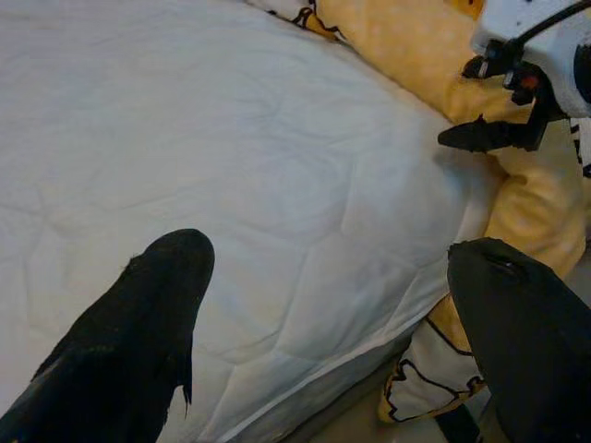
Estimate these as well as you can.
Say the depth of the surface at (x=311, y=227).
The surface at (x=311, y=227) sits about 13.3 in away.
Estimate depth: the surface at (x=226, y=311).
About 11.9 in.
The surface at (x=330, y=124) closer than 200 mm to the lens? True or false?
False
